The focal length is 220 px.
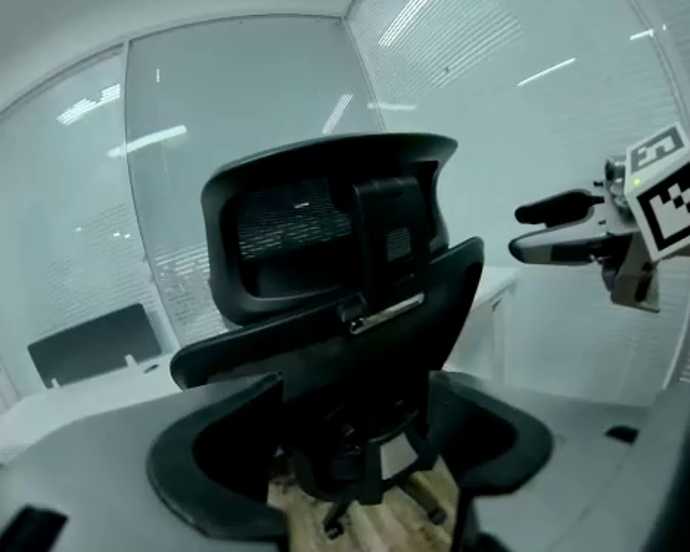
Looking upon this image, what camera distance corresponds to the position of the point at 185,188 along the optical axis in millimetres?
817

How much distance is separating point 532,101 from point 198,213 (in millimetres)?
1307

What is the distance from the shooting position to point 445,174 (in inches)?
33.66

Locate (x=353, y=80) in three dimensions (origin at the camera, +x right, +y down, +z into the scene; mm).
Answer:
(35, -1127, 1023)

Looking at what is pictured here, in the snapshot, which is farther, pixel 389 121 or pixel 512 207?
pixel 389 121

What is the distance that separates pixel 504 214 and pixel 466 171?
0.757ft

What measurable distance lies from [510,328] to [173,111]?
1787 millimetres

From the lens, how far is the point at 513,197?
629 mm

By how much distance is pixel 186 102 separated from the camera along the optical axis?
2.463ft

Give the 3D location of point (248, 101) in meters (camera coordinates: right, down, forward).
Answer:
(-0.476, -0.836, 0.855)

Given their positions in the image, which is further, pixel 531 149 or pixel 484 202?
pixel 484 202

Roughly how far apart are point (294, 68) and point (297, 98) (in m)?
0.202

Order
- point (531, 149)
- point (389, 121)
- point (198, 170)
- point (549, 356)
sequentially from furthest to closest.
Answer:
1. point (389, 121)
2. point (198, 170)
3. point (549, 356)
4. point (531, 149)

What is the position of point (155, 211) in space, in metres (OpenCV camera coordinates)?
(-0.823, -0.267, 0.782)

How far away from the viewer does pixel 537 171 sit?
1.711 ft

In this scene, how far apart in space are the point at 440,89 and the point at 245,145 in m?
0.885

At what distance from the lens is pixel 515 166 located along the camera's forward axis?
1.906 feet

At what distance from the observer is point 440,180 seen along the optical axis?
89.6 centimetres

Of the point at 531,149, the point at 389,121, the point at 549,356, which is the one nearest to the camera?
the point at 531,149

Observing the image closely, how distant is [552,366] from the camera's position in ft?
2.096

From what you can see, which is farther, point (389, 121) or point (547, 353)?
point (389, 121)

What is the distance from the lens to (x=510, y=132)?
54.3cm

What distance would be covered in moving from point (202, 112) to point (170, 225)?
0.541 meters
